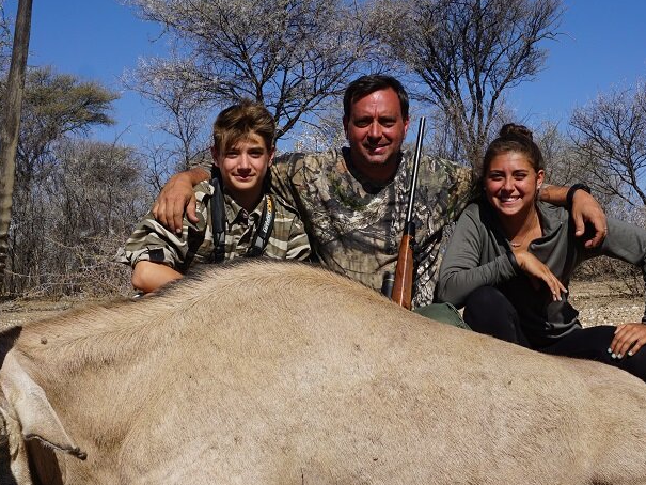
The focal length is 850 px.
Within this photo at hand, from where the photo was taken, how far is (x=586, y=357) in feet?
16.1

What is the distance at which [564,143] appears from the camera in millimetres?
30746

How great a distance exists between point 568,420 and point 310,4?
18.5 metres

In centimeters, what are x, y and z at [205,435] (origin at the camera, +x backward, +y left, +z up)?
(-360, 50, -82)

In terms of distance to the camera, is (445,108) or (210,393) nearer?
(210,393)

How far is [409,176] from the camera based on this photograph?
5.90 m

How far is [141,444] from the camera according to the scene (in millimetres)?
3657

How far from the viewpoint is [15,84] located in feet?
11.0

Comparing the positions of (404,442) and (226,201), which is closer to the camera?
(404,442)

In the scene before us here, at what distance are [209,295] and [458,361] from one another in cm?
121

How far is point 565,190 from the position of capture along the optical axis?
17.4ft

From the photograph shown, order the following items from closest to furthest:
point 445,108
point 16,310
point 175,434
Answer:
point 175,434, point 16,310, point 445,108

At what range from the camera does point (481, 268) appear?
4941 millimetres

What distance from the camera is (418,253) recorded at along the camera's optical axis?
19.4 feet

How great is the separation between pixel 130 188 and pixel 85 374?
17.8 meters

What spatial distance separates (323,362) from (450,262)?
158 centimetres

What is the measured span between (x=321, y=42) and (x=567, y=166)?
9.90 metres

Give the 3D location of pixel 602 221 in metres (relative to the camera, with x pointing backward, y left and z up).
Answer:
(-4.90, -1.62, 0.12)

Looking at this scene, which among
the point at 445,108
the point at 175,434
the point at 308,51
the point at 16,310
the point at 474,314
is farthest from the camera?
the point at 445,108

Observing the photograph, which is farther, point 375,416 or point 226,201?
point 226,201

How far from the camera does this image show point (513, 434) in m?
3.74

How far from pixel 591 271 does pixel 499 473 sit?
14941 mm

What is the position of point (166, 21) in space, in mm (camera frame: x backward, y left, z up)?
(-21098, 3853, 5420)
